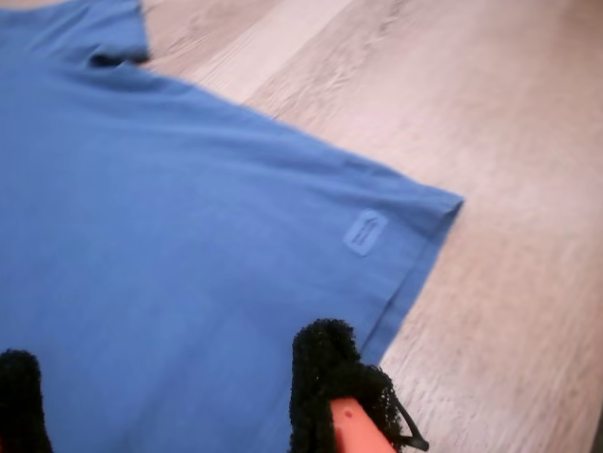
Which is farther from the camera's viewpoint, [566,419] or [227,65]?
[227,65]

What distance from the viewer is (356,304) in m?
0.20

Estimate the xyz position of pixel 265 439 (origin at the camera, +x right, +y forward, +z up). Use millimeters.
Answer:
(-18, 165, -109)

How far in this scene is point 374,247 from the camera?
223mm

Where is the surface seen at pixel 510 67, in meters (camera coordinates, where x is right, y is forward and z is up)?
(0.195, 0.317, 0.149)

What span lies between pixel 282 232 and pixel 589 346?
0.20m

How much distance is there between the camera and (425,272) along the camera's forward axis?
21.6cm

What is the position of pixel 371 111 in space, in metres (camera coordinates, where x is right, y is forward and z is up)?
(0.061, 0.287, 0.100)

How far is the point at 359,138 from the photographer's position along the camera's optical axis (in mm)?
272

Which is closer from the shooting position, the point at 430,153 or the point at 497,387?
the point at 497,387

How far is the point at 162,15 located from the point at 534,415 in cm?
47.7

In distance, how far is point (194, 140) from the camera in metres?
0.27

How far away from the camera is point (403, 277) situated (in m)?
0.21

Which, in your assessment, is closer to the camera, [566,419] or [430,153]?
[566,419]

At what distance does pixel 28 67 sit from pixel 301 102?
0.29 meters

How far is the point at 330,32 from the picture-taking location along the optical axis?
0.34 metres

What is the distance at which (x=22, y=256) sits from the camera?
216mm

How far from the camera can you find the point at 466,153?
26.6cm

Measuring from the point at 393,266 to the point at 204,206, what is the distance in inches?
5.54

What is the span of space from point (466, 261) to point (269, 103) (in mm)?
204
